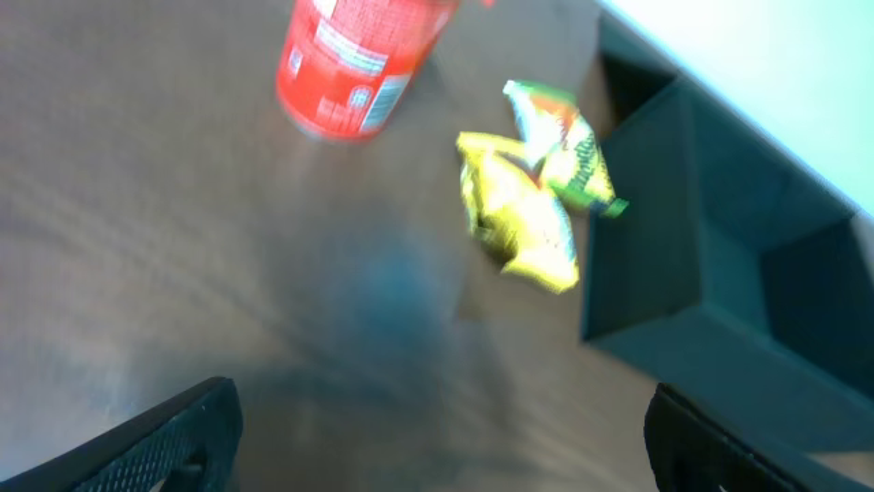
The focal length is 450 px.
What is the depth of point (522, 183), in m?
0.25
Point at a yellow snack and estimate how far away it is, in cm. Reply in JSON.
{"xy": [516, 217], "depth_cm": 24.5}
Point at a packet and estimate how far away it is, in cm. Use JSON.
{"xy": [563, 151], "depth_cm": 29.1}
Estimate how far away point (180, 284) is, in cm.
17.4
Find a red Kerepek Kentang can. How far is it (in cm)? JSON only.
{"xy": [359, 41], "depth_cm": 19.0}
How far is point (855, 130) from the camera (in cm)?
58.5
